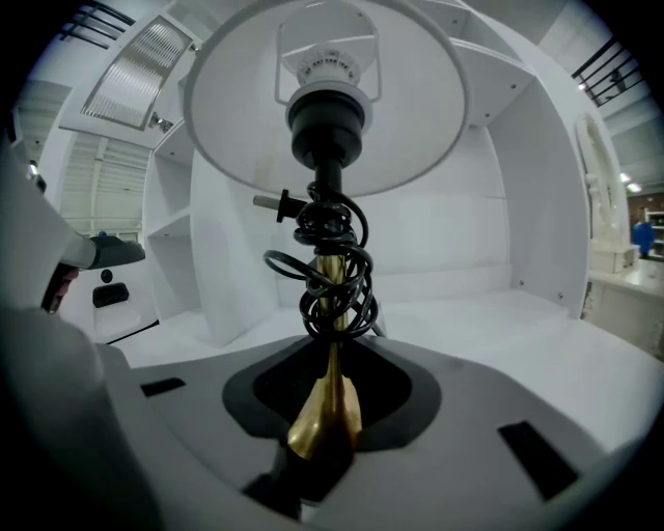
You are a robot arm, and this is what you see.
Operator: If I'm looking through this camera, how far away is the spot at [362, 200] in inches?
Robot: Around 15.6 inches.
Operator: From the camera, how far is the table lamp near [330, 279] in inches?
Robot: Close to 3.7 inches.
